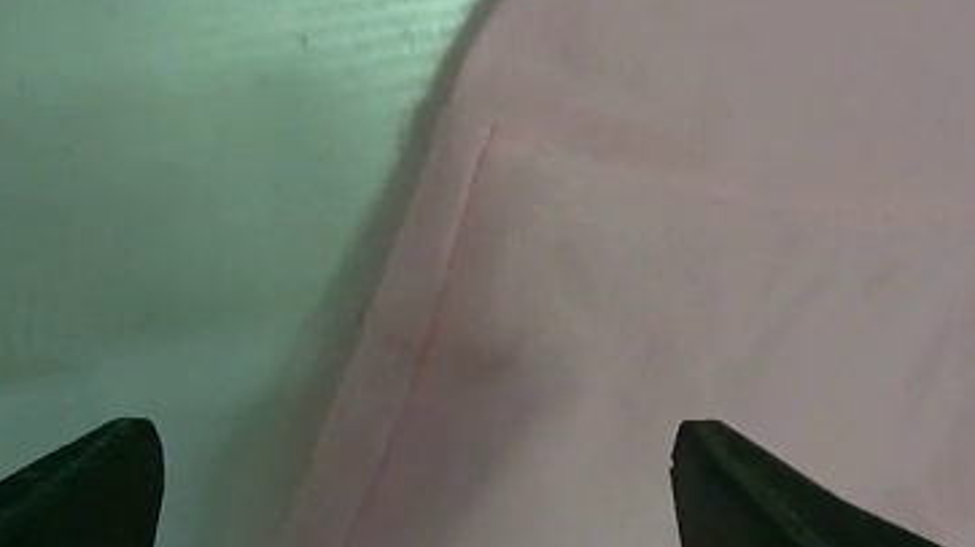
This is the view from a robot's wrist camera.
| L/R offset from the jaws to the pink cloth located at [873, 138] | Right by 8.0 centimeters. |
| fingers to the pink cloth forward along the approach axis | 5.5 centimeters. |
